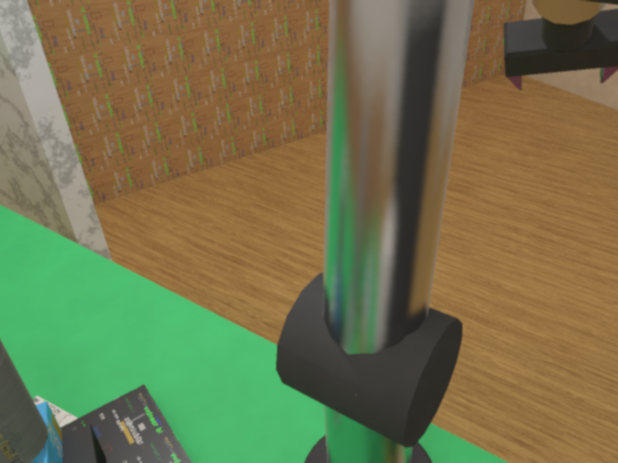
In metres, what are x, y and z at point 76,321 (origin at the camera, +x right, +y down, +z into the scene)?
(-0.293, 0.114, 0.740)

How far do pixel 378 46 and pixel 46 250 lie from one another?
2.442 ft

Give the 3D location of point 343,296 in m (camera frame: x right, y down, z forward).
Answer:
(0.022, 0.040, 0.348)

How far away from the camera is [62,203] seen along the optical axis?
1.500 metres

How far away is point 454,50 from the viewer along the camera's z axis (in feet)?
0.884

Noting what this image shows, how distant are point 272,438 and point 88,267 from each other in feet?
1.318

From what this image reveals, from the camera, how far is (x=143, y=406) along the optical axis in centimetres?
60.0

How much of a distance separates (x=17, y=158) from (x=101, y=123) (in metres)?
0.969

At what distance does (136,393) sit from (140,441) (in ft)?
0.200

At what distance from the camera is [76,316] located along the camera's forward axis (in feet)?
2.450

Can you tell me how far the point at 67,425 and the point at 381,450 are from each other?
0.341m

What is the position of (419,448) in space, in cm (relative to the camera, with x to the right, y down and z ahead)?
(10.4, 20.3, 52.2)

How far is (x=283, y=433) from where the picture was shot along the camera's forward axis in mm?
586

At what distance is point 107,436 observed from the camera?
57.3cm

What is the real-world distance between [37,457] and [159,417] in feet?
0.487

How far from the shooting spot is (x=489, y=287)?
2.019 meters

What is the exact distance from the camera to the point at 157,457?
0.550 m

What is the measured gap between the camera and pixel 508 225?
2317mm
